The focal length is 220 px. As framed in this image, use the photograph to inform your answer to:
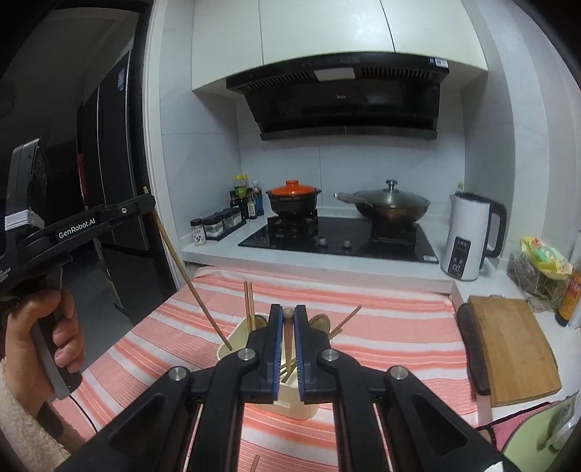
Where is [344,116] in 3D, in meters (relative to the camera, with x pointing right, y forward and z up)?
(0.257, 0.842, 0.603)

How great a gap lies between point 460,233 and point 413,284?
207 millimetres

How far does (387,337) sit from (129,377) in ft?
2.01

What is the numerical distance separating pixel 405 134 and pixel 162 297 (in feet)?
4.83

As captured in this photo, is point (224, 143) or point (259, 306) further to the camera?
point (224, 143)

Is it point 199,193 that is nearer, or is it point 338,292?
point 338,292

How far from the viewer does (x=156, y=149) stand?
2.273 feet

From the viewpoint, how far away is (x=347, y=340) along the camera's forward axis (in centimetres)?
46.0

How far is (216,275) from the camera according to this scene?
30.12 inches

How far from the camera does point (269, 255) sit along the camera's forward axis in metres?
0.78

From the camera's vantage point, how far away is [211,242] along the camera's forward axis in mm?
952

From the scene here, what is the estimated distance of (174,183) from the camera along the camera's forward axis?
0.82 m

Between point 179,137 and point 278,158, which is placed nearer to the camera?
point 179,137

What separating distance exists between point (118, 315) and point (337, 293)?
7.095ft

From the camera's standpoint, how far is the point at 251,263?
761 millimetres

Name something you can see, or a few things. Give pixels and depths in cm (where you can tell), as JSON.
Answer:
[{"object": "striped cloth", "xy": [399, 341], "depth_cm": 43.0}, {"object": "loose chopstick", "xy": [254, 462]}]

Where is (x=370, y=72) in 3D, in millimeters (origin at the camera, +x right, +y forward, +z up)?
(317, 597, 678)

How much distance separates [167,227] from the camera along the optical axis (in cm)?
81.3
